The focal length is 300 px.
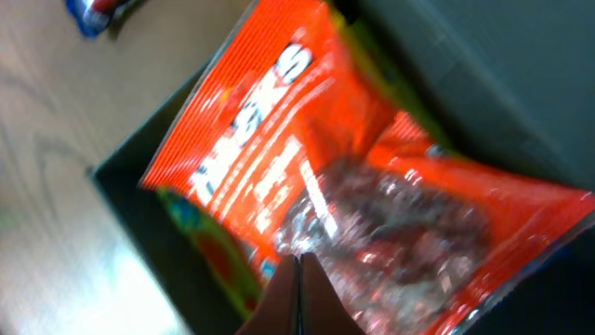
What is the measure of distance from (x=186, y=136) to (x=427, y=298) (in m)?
0.132

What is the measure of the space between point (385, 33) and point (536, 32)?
0.237 ft

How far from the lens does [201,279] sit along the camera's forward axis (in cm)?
18.4

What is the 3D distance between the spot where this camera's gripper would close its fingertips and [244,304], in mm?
121

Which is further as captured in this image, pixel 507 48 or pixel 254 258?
pixel 254 258

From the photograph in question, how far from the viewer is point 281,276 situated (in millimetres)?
78

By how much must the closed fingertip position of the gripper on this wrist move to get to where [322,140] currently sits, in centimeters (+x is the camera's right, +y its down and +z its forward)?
(1.3, -4.7, 4.4)

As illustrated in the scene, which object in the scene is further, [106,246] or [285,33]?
[106,246]

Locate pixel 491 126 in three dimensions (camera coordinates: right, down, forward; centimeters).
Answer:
(8.9, -1.8, 13.6)

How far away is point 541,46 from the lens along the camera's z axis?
124 mm

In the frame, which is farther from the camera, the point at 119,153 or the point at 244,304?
the point at 244,304

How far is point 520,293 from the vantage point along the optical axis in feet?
0.510

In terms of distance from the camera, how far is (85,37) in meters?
0.262

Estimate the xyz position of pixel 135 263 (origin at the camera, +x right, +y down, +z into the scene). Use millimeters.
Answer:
(-136, 83, 255)

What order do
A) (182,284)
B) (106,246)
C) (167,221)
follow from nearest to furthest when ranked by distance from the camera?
(182,284) < (167,221) < (106,246)

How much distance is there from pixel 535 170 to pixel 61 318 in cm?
37.7

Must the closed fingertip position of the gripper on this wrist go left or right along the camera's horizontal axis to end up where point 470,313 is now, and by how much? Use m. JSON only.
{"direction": "right", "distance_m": 0.071}

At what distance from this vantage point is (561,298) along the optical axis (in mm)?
143

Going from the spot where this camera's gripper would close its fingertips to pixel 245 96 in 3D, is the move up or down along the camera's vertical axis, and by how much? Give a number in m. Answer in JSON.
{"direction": "up", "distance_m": 0.068}

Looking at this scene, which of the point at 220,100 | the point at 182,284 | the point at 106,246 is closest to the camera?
the point at 220,100

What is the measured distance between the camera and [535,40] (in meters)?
0.124

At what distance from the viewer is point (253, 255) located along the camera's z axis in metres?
0.197

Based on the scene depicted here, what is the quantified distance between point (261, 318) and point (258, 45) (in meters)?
0.117

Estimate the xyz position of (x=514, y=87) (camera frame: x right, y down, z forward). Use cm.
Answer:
(8.6, -3.0, 11.6)

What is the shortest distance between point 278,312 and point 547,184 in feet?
0.383

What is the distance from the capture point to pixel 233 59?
0.140m

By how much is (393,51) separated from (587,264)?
0.147m
